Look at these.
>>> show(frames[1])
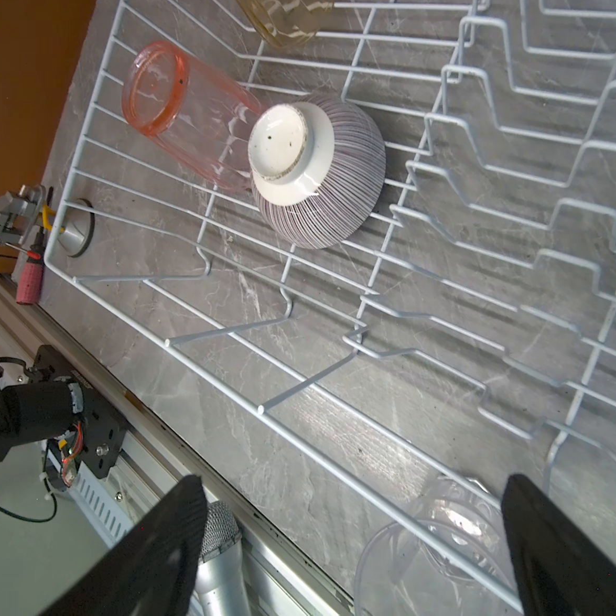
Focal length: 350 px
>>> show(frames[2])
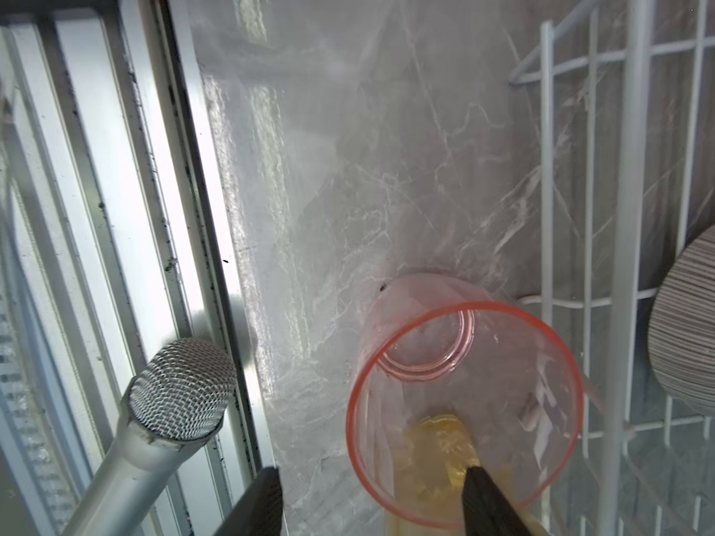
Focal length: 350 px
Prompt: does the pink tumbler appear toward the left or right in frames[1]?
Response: Left.

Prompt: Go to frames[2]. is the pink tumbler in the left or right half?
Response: Right.

